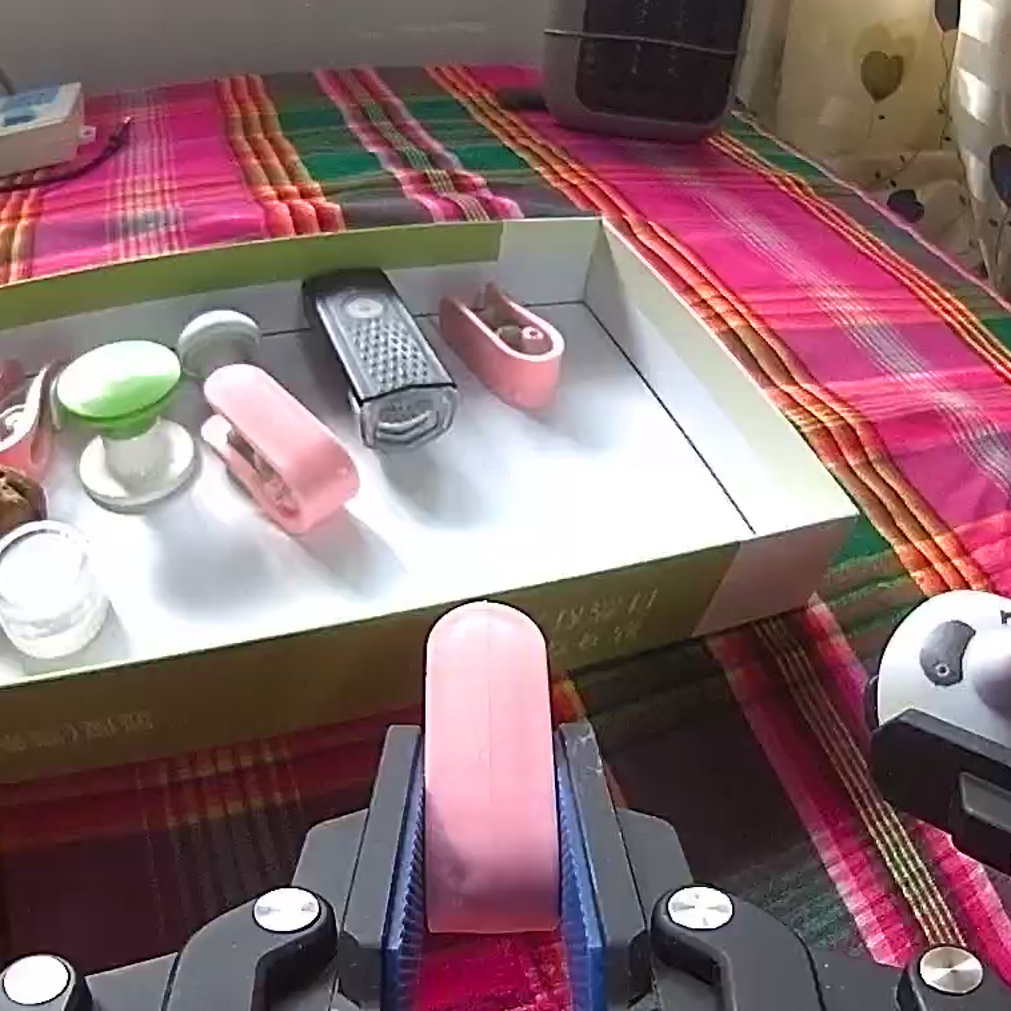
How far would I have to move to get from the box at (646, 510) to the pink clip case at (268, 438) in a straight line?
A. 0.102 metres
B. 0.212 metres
A. 0.102 metres
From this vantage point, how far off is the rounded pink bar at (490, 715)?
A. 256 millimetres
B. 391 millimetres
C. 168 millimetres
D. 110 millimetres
D. 110 millimetres
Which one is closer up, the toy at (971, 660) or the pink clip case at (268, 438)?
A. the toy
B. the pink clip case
A. the toy
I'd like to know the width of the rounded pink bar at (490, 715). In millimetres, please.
17 millimetres.
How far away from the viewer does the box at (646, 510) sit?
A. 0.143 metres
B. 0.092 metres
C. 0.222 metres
C. 0.222 metres
